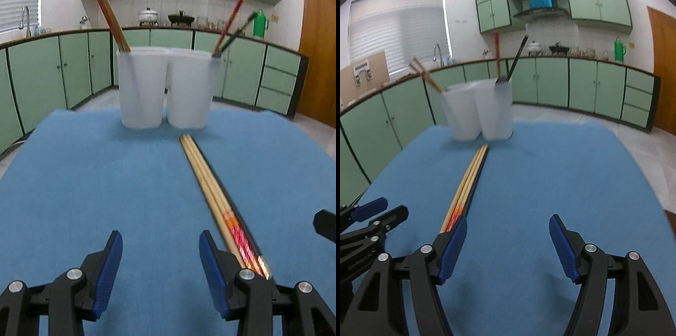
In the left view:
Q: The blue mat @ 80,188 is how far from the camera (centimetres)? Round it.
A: 20 centimetres
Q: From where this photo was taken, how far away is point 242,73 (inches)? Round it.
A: 72 inches
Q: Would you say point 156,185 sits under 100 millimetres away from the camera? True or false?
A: false
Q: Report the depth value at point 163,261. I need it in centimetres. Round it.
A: 14 centimetres
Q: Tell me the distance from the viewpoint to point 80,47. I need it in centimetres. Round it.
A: 154 centimetres
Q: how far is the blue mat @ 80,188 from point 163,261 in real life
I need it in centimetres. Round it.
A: 12 centimetres
